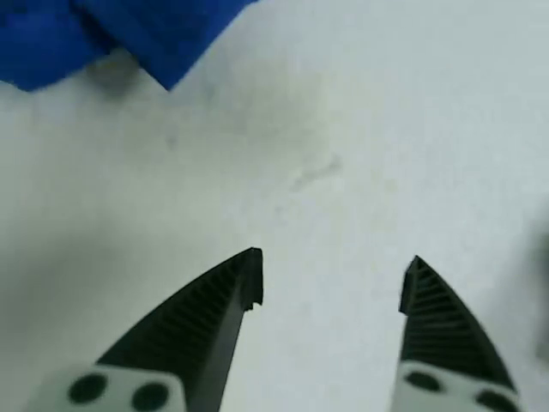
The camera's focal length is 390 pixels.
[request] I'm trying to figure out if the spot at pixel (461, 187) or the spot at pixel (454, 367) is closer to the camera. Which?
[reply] The spot at pixel (454, 367)
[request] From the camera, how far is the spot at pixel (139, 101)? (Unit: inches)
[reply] Roughly 7.4 inches
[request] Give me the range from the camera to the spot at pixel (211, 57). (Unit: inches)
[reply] Roughly 7.5 inches
